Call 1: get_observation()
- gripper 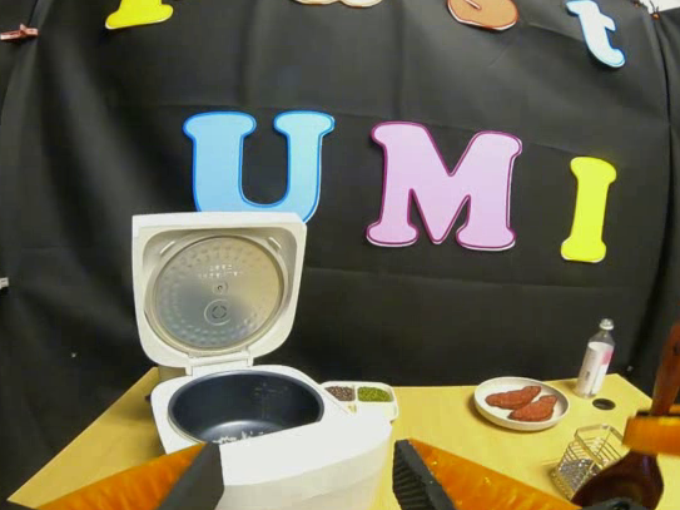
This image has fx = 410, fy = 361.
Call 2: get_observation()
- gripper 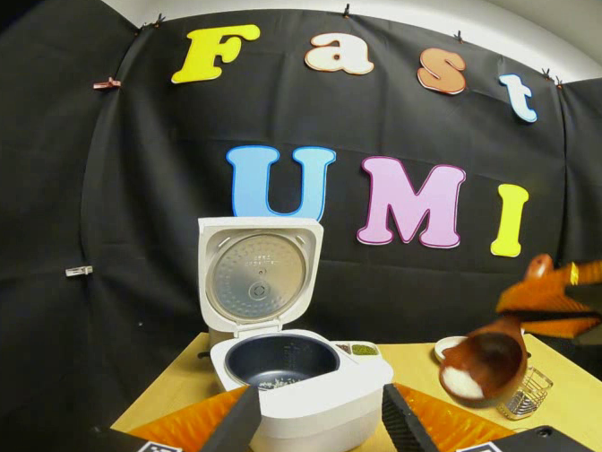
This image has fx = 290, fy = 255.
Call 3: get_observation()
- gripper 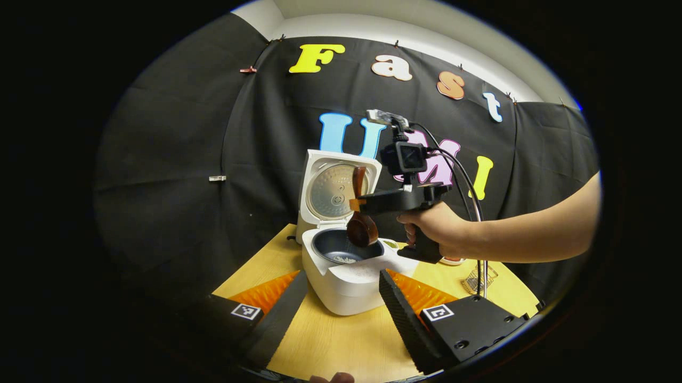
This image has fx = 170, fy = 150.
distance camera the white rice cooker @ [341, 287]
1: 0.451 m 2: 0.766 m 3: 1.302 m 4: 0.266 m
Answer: 4: 0.266 m
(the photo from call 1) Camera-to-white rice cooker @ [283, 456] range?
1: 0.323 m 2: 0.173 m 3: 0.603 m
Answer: 1: 0.323 m
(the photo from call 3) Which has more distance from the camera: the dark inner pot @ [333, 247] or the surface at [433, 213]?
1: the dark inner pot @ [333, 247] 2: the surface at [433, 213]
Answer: 1: the dark inner pot @ [333, 247]
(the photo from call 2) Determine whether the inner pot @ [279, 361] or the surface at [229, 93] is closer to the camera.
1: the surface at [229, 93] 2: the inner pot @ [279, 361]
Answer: 2: the inner pot @ [279, 361]
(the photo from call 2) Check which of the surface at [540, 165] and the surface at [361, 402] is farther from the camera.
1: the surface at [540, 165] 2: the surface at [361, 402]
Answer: 1: the surface at [540, 165]
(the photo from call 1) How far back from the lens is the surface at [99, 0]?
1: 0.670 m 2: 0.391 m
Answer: 1: 0.670 m
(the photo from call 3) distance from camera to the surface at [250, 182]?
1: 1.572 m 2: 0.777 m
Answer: 2: 0.777 m
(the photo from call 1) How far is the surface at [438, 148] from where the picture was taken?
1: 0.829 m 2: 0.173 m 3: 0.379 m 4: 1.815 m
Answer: 1: 0.829 m
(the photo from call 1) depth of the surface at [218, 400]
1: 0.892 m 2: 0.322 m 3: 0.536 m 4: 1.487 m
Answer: 3: 0.536 m
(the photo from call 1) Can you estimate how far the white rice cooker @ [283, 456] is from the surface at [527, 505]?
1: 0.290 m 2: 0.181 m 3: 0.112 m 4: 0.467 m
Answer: 1: 0.290 m
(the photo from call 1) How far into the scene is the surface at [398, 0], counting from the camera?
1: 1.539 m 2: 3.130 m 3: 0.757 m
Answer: 3: 0.757 m
